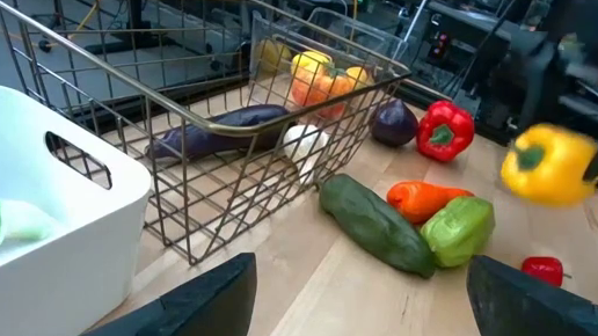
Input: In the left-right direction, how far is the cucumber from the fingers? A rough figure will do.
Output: Right: 32mm
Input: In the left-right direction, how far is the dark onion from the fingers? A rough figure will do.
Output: Right: 75mm
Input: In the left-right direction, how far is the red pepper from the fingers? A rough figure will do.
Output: Right: 148mm
